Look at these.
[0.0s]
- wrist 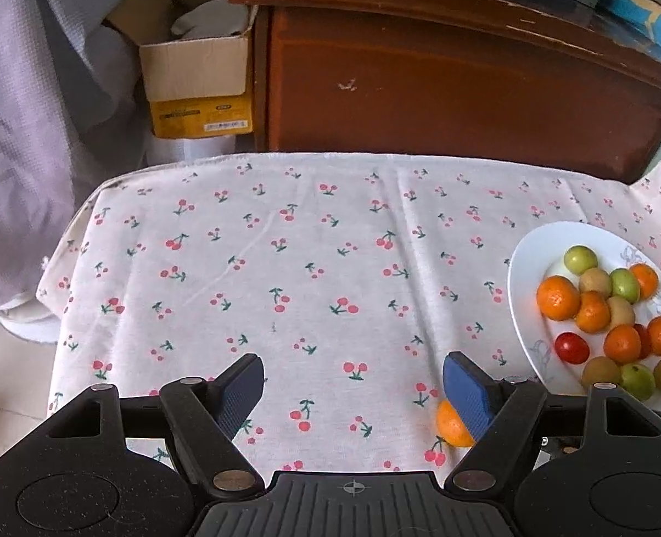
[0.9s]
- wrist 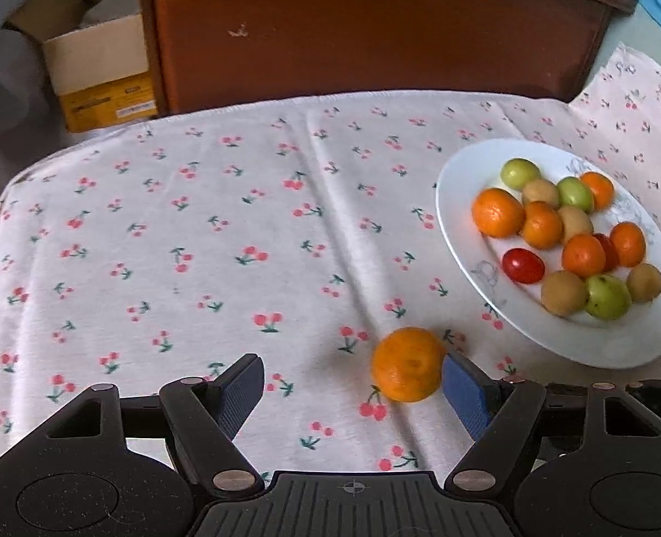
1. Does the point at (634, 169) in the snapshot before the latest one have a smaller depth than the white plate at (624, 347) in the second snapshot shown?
No.
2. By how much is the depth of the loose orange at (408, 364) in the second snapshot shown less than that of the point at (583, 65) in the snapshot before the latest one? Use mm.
111
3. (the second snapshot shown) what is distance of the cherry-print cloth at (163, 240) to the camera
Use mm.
236
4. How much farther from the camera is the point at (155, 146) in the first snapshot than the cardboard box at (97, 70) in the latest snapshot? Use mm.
121
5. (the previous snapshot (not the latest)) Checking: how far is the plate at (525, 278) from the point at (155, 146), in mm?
452
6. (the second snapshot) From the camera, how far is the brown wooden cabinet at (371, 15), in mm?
282
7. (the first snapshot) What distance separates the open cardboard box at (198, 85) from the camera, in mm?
414
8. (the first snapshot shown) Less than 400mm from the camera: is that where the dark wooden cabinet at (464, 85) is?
Yes.
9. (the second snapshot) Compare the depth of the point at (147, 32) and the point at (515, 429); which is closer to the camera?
point at (515, 429)
